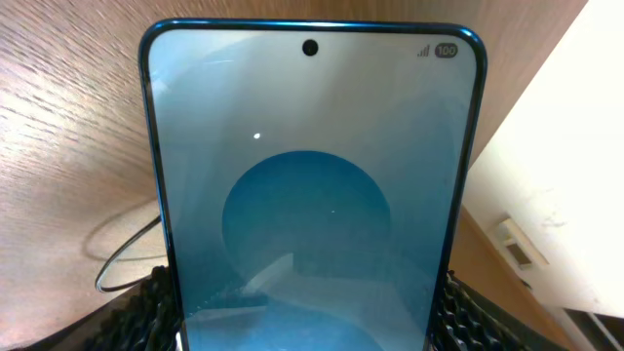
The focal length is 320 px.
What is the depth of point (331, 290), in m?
0.090
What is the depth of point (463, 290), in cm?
8.0
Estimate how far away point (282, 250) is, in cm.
8.6
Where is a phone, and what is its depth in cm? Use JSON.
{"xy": [313, 113], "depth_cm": 7.4}
